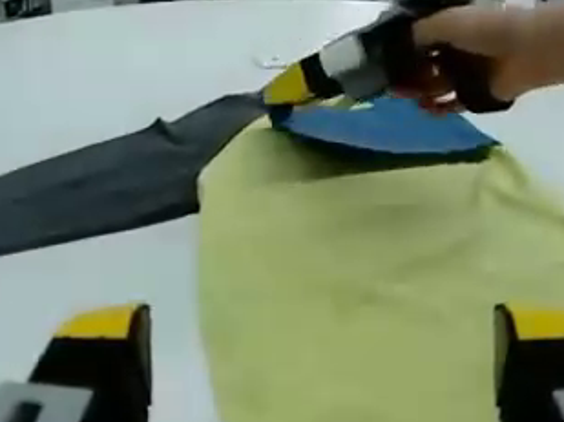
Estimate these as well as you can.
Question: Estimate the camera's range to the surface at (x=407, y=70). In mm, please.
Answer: 240mm

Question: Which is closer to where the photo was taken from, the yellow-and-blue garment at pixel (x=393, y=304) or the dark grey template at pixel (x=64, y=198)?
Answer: the yellow-and-blue garment

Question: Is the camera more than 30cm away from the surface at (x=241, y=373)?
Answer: no

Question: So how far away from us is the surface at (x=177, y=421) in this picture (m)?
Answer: 0.171m

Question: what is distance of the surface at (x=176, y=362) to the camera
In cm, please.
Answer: 19.8cm

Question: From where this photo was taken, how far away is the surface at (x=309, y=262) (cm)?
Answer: 25.8cm

